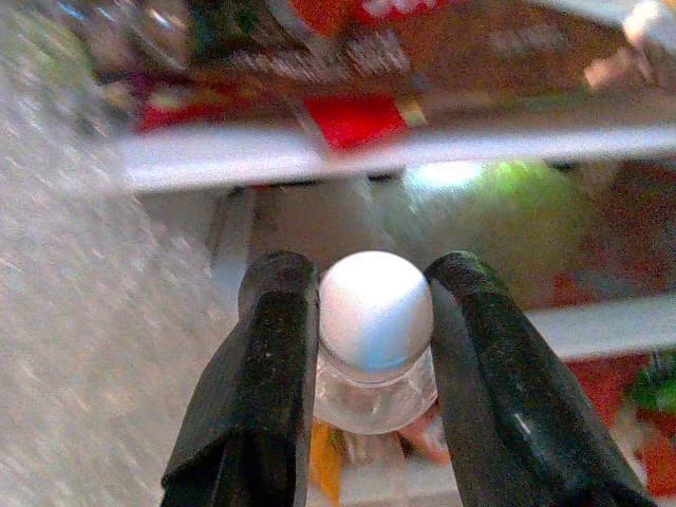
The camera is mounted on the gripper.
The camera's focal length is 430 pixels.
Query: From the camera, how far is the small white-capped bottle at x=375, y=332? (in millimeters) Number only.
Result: 90
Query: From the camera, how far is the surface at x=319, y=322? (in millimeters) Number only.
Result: 89
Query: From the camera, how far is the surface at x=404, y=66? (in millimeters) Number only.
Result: 160
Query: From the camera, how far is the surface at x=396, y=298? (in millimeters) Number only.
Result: 92
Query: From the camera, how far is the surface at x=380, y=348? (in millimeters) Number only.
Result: 89
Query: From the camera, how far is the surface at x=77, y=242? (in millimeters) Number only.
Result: 116
